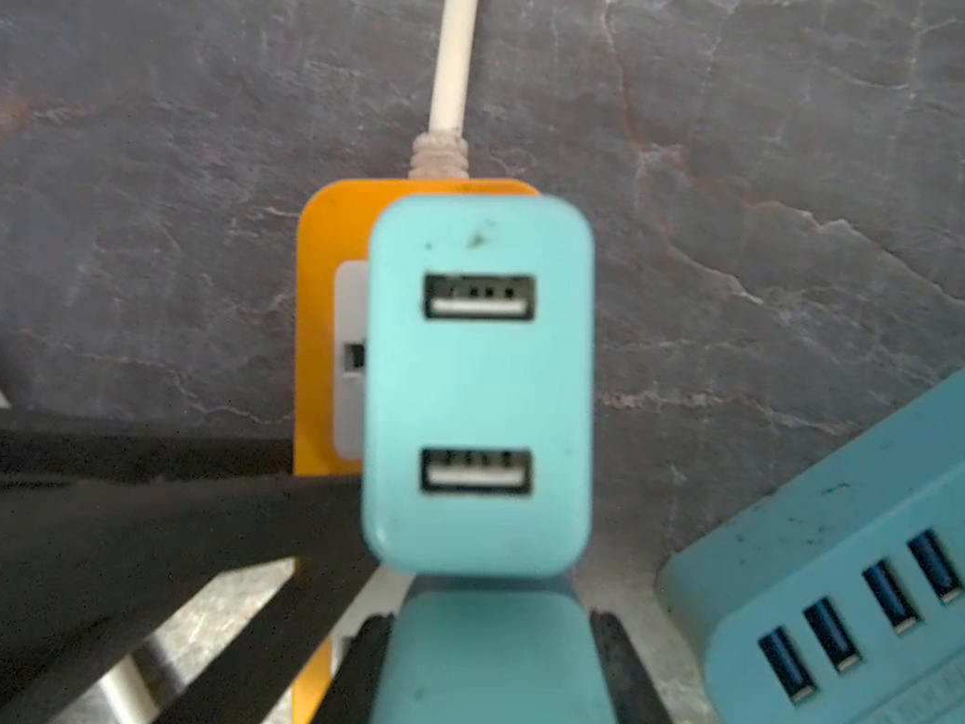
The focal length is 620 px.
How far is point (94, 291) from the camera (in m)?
0.148
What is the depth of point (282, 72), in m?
0.149
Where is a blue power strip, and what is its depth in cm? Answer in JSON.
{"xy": [860, 604], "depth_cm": 11.0}
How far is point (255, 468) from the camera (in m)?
0.126
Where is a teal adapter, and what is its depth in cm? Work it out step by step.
Location: (478, 334)
Opposite edges: (366, 384), (591, 387)
Span in pixels = √((591 − 366)² + (387 − 384)²) = 225 px
Physical span ≈ 2.5 cm
Distance = focal length × physical span / span in pixels = 620 × 2.5 / 225 = 6.9 cm
